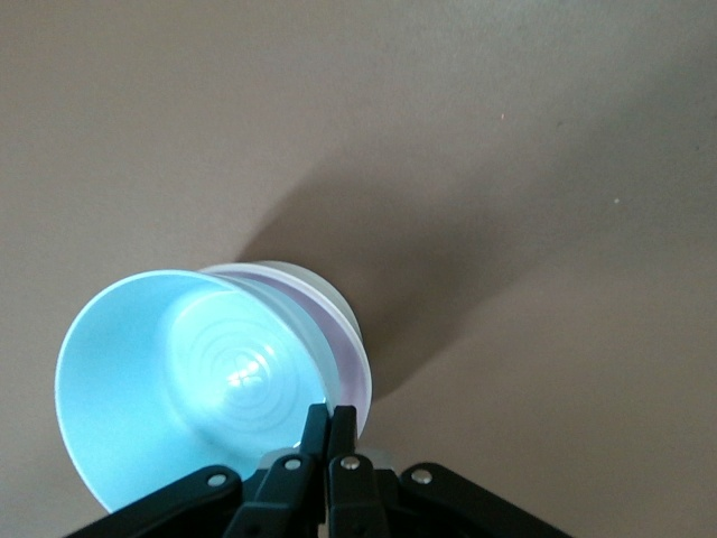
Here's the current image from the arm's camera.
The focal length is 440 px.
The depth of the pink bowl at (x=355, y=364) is 20 cm.
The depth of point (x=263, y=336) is 20 cm.
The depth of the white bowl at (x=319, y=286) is 22 cm.
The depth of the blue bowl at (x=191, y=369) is 20 cm.
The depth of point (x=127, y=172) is 24 cm.
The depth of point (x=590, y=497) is 24 cm.
